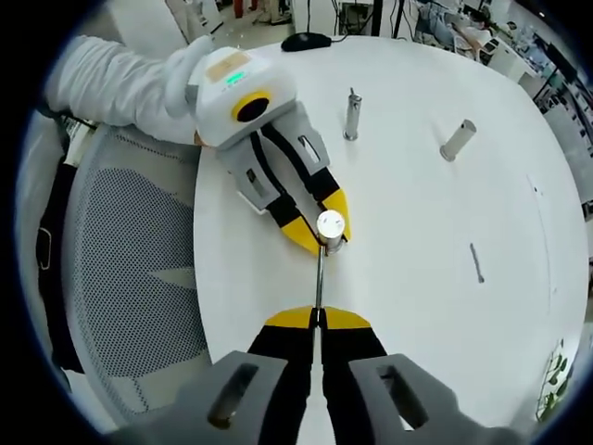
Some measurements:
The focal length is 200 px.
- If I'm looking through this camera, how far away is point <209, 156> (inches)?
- 9.2 in
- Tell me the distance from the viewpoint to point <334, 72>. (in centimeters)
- 26.2 cm
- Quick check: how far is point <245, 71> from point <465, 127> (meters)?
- 0.221 m
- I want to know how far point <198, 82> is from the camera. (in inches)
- 2.8 in
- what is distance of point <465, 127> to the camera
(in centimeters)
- 14.6 cm
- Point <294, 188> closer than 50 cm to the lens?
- yes
